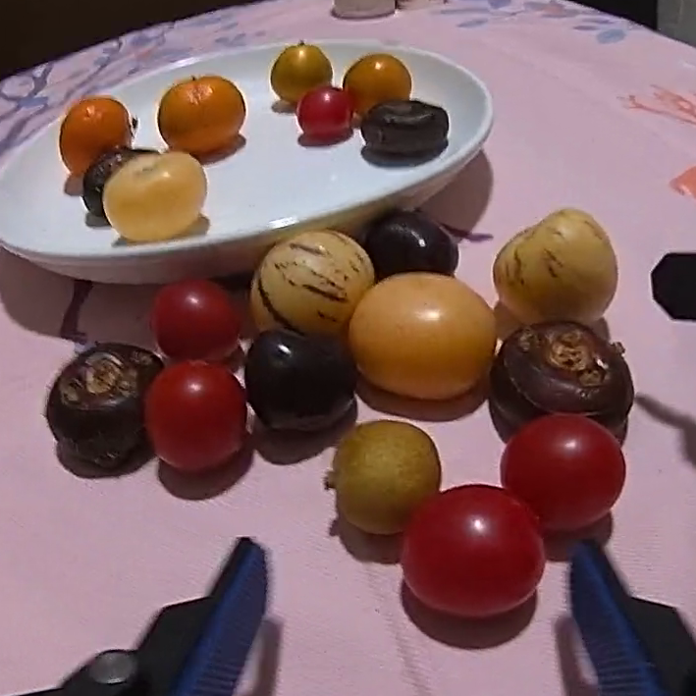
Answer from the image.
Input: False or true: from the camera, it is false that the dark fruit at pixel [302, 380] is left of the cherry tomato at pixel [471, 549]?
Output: false
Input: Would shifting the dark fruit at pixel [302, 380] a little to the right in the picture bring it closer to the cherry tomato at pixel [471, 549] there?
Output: yes
